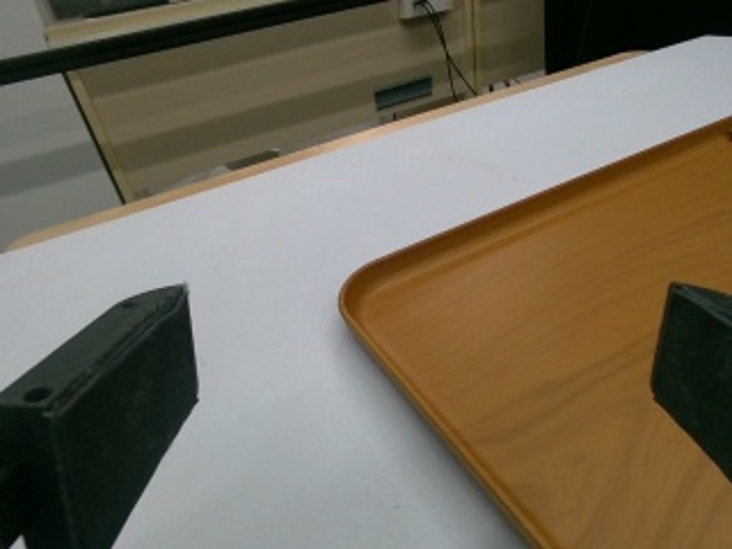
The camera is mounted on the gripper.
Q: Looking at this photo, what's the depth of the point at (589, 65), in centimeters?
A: approximately 64.7 cm
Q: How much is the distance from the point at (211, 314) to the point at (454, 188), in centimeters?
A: approximately 18.3 cm
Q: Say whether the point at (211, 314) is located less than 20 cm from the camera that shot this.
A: no
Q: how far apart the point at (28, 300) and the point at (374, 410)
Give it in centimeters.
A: approximately 24.0 cm
